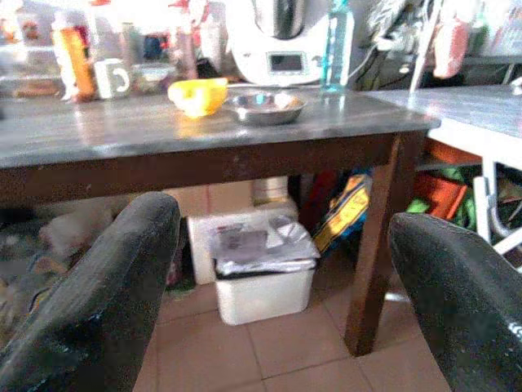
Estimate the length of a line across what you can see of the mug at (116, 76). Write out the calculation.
True size ~ 7.3 cm
Endpoints: (97, 81), (128, 74)
Size in pixels = sqrt((128 - 97)**2 + (81 - 74)**2) = 32 px
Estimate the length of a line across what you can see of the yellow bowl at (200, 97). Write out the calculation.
True size ~ 10.6 cm
Endpoints: (171, 100), (226, 96)
Size in pixels = sqrt((226 - 171)**2 + (100 - 96)**2) = 55 px
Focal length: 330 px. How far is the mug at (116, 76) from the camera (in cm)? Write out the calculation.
Depth = focal length * true size / size in pixels = 330 * 7.3 / 32 = 75.3 cm
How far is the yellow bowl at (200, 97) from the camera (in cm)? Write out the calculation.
Depth = focal length * true size / size in pixels = 330 * 10.6 / 55 = 63.6 cm
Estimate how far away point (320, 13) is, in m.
1.000
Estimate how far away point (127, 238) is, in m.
0.074
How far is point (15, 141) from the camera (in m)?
0.526
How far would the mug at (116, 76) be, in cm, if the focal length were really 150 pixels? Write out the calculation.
Depth = focal length * true size / size in pixels = 150 * 7.3 / 32 = 34.2 cm
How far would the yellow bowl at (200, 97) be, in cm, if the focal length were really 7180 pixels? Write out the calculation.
Depth = focal length * true size / size in pixels = 7180 * 10.6 / 55 = 1383.8 cm
